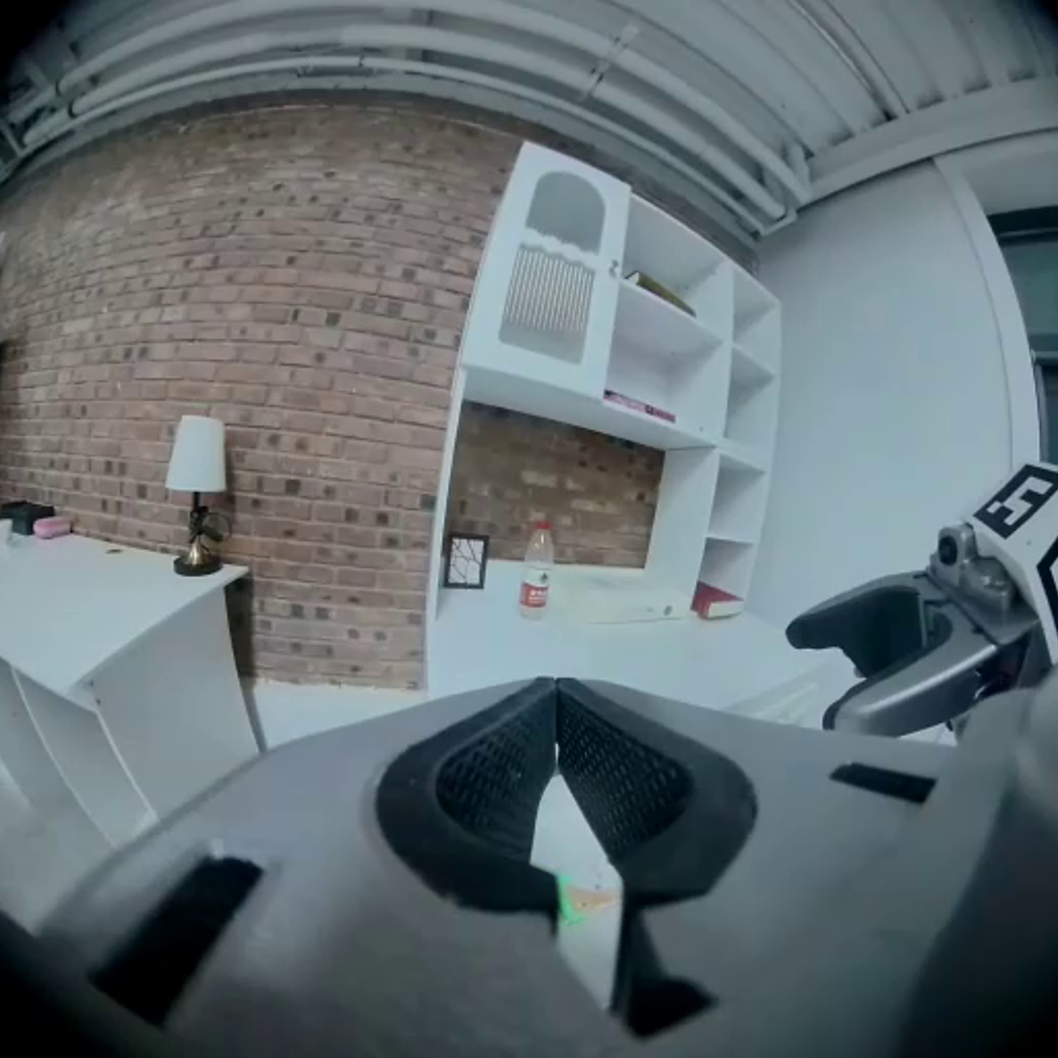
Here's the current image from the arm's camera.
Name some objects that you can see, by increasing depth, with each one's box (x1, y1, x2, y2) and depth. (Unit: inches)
1. white desk: [428, 560, 824, 709], 22.4 in
2. white shelf cabinet: [426, 145, 781, 688], 23.6 in
3. plastic bottle: [519, 521, 554, 618], 26.8 in
4. red book: [692, 583, 744, 620], 33.3 in

